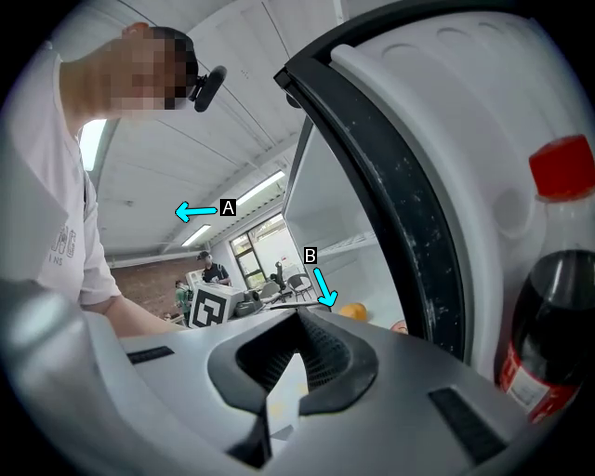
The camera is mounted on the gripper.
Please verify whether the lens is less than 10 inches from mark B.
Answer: No.
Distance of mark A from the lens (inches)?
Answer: About 97.6 inches.
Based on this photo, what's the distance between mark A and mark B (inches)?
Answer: About 136.4 inches.
